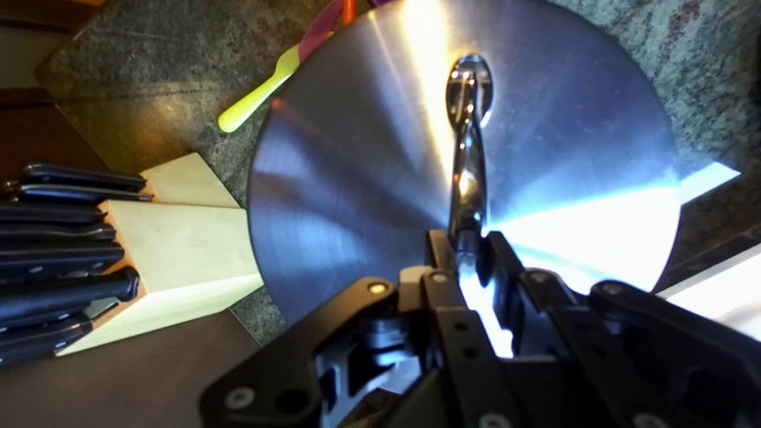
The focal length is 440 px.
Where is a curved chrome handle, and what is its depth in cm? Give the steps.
Pixel: (468, 87)
Opposite edges: (469, 54), (469, 253)
Span in pixels = 253 − 54 = 199 px
True span ≈ 7.5 cm
Depth = focal length × true span / span in pixels = 440 × 7.5 / 199 = 16.6 cm
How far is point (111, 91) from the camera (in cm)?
52.3
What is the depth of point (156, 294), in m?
0.364
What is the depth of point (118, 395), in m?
0.418
